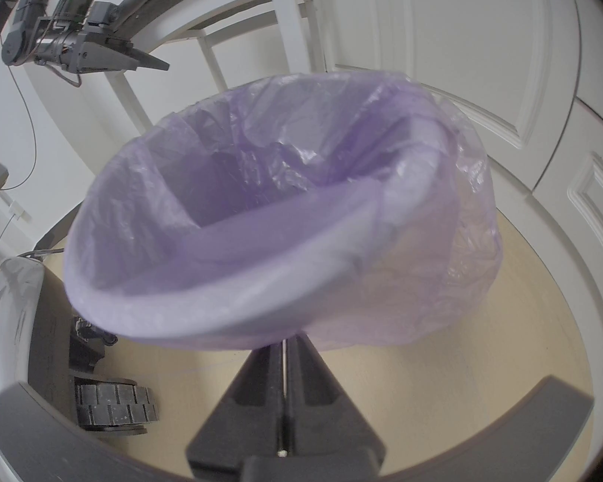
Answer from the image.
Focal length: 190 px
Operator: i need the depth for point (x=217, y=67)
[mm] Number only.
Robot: 447
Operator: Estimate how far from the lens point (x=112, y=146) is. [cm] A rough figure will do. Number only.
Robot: 60
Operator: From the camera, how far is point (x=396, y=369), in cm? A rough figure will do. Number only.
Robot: 20
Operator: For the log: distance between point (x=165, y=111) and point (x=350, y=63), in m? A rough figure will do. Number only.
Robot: 0.81
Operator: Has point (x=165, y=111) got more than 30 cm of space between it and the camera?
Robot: Yes
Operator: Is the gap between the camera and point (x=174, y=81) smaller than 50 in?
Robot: Yes
